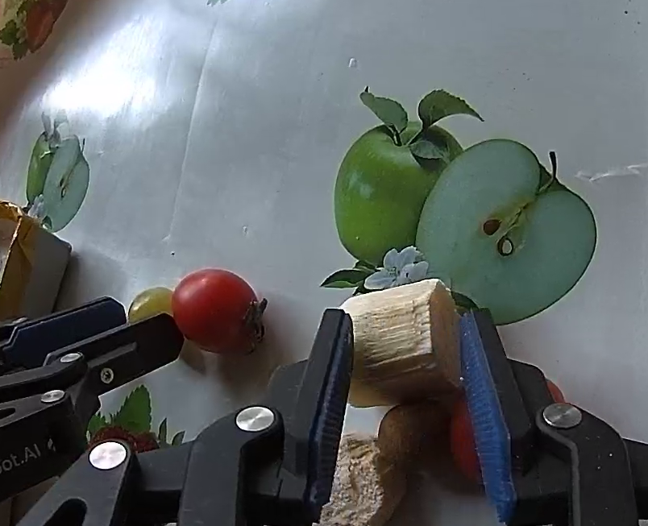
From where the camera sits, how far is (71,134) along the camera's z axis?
0.917ft

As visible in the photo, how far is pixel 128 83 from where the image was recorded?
256 mm

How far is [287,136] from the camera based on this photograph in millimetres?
195

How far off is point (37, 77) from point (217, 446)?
1.217 ft

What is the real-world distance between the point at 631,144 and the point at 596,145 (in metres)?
0.01

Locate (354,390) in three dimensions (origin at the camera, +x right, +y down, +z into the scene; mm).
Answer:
(7, 35, 132)

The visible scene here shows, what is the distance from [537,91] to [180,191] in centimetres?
15.6

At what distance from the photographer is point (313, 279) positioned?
17.7 cm

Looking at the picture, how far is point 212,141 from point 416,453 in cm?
15.5

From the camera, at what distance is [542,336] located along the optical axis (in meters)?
0.14

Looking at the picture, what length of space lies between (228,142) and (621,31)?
167mm

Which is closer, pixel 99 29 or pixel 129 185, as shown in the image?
pixel 129 185

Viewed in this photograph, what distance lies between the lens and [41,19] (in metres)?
0.34

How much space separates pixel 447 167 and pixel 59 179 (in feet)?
0.79

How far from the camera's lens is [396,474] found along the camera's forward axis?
0.441 feet

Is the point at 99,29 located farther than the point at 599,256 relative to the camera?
Yes

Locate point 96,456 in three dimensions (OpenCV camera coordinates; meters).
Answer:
(-0.039, 0.033, 0.073)

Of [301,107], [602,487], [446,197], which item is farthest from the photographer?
[301,107]

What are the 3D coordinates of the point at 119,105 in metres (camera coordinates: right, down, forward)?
(-0.119, -0.085, 0.257)

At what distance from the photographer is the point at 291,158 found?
7.58 inches

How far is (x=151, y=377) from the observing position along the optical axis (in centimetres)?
19.9

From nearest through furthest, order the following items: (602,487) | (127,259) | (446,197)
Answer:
(602,487)
(446,197)
(127,259)

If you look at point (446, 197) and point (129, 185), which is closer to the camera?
point (446, 197)
